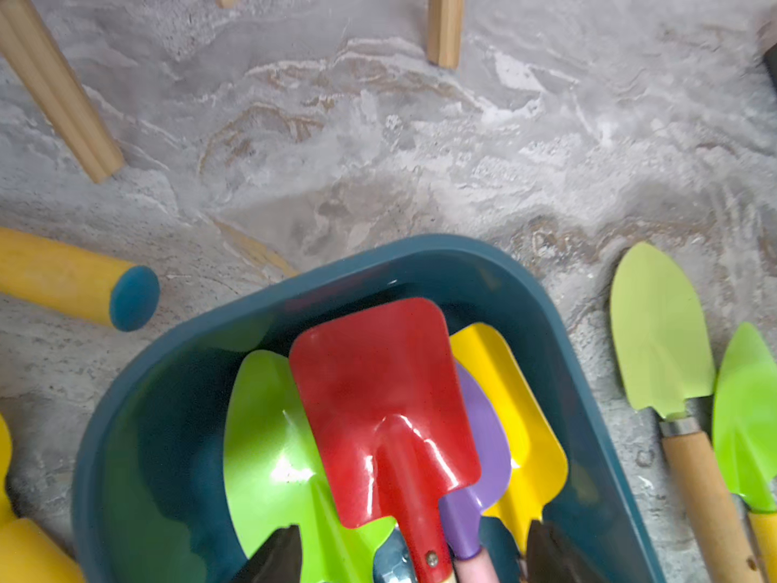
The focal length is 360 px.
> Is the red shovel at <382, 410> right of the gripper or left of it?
left
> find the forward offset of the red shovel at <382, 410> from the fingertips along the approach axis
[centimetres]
about 6.3 centimetres
